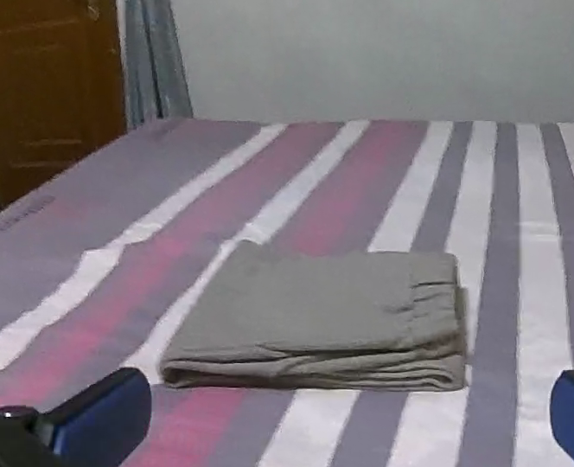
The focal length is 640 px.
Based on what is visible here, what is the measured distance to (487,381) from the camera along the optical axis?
583mm

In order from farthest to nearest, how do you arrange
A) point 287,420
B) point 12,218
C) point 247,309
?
1. point 12,218
2. point 247,309
3. point 287,420

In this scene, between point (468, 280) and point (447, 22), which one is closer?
point (468, 280)

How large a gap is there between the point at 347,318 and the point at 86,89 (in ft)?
7.093

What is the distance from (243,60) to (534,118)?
3.518 feet

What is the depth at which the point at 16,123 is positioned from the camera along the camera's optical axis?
265.2 cm

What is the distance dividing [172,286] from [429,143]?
0.717 m

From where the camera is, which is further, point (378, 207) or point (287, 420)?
point (378, 207)

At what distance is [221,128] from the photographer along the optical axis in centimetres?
160.1

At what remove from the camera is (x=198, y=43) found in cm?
230.8

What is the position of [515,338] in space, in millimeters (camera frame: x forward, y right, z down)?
(638, 240, 113)

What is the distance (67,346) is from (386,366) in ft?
1.239

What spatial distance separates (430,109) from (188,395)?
5.799 feet

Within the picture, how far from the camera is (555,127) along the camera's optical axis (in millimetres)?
1373

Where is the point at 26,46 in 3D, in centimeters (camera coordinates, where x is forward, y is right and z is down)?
(248.4, -113.2, -78.3)

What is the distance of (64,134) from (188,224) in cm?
181.5

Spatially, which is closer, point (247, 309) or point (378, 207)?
point (247, 309)

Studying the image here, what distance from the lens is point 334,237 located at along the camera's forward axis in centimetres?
92.7

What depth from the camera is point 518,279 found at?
2.462 ft

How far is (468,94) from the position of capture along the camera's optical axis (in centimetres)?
210.7

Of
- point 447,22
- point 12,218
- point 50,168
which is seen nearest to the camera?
point 12,218

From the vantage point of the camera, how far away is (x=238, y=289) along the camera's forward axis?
0.743 m

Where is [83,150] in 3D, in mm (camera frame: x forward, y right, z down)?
(2614, -876, -345)
